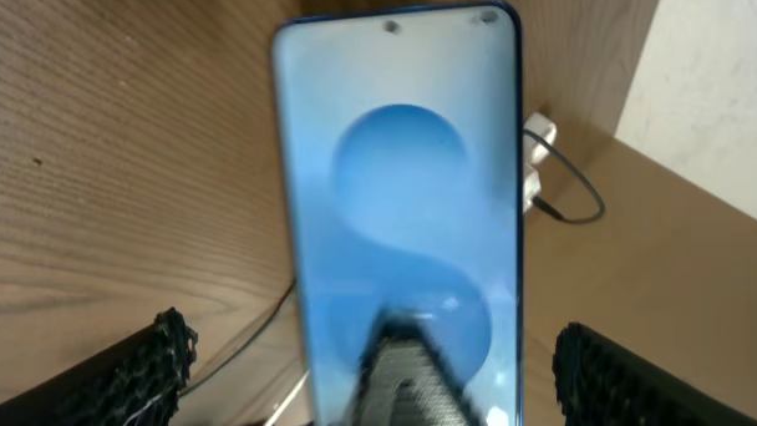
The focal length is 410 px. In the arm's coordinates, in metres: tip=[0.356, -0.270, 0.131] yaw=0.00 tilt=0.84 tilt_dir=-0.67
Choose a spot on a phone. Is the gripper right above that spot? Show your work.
Phone: at (399, 79)
Where the gripper would land: (140, 70)
Offset right in the image ≈ 0.049 m
Offset up in the image ≈ 0.026 m, after correcting for the viewing angle (in raw pixels, the point is below the landing spot)
Image right, in the arm's axes = (cos(yaw), sin(yaw)) = (cos(0.00), sin(0.00)) = (1.000, 0.000)
Image up, in the arm's axes = (-sin(yaw), cos(yaw)) = (0.000, 1.000)
Move = offset right · image right + offset up · image up = 0.049 · (1.000, 0.000) + 0.026 · (0.000, 1.000) = (0.049, 0.026) m
New position = tip + move = (0.356, -0.270) + (0.049, 0.026) = (0.405, -0.244) m
Length of the move = √(0.049² + 0.026²) = 0.055 m
Lined up (within 0.02 m)? 0.055 ≥ 0.02, so no
